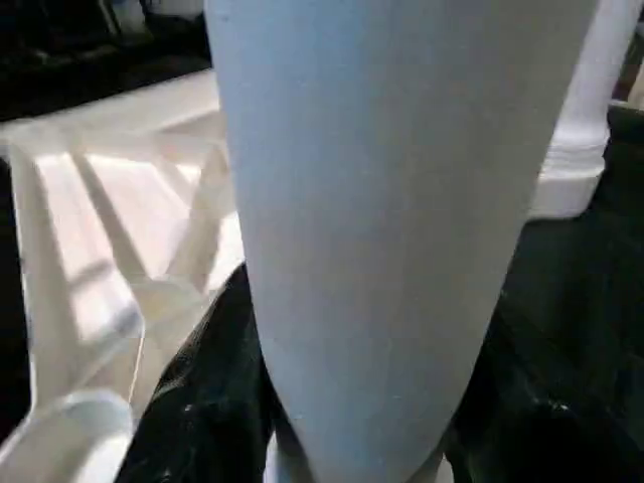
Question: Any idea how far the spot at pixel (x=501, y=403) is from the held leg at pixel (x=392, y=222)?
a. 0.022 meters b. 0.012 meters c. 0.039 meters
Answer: c

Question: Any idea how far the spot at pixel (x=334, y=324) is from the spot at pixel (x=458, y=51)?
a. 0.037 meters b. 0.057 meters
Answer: a

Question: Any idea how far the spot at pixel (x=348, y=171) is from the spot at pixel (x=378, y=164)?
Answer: 0.003 meters.

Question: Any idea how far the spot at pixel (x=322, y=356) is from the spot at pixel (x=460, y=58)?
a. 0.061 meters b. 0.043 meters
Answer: b

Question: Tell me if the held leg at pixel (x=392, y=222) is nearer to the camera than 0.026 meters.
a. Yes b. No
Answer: b

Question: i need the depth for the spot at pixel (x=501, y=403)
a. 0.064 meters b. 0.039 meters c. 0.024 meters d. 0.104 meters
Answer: a

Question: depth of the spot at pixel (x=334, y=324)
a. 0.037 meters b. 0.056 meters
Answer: b

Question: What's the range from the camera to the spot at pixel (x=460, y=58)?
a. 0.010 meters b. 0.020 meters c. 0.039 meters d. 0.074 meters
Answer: c

